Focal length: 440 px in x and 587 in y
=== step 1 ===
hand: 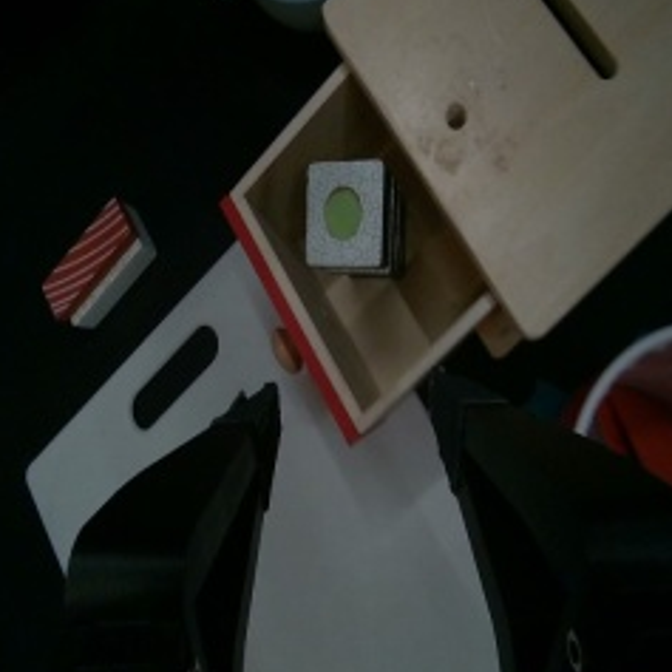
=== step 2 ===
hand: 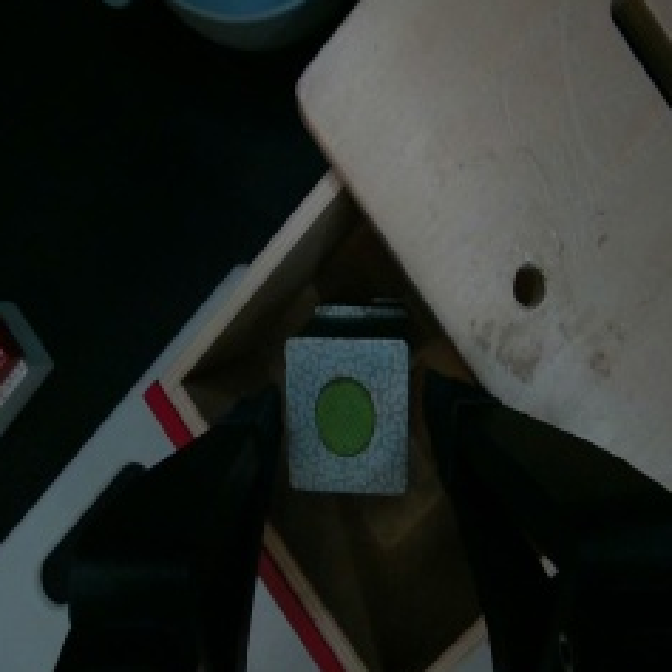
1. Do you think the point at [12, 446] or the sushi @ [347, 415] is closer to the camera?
The sushi @ [347, 415]
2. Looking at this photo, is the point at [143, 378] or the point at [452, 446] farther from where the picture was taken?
The point at [143, 378]
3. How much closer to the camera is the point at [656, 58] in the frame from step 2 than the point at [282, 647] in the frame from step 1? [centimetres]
17 cm
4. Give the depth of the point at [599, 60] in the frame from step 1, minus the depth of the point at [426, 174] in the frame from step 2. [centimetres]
6 cm
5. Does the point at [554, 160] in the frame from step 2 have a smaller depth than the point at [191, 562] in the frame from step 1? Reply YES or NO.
NO
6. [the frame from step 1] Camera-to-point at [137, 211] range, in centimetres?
Approximately 34 cm
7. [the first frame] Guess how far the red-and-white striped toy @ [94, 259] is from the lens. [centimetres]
Approximately 31 cm
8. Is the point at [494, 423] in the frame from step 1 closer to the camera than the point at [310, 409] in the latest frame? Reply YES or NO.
YES
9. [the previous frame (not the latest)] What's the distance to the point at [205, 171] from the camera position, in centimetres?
Approximately 33 cm
